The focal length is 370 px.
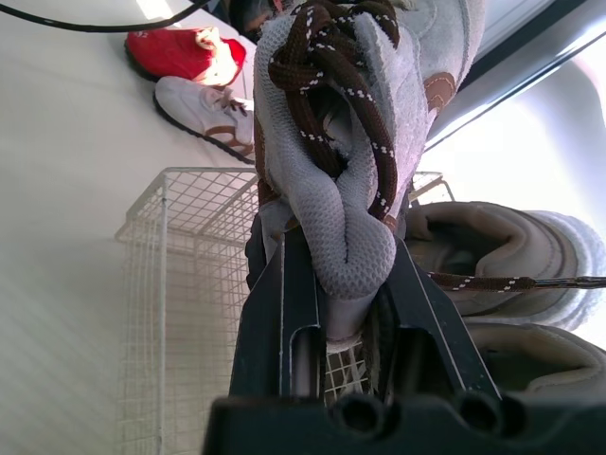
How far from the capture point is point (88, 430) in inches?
10.01

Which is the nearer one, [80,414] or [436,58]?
[436,58]

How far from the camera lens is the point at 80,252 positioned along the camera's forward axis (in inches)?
11.90

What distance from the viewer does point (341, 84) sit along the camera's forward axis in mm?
70

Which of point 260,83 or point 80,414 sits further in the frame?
point 80,414

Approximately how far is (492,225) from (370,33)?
6.50 inches

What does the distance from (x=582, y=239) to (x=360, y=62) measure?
220 mm

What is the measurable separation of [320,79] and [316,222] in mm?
28

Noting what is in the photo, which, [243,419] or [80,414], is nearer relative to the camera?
[243,419]

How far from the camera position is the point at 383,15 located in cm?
7.7

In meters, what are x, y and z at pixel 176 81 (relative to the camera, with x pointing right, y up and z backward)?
(-0.151, 0.170, -0.437)

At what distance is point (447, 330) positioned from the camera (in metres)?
0.061

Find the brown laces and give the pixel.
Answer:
(358,93)

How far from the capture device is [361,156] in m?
0.074

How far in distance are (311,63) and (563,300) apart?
210 millimetres

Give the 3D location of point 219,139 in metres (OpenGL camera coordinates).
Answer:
(-0.107, 0.107, -0.468)

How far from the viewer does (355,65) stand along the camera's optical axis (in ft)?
0.243

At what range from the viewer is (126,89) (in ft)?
1.376
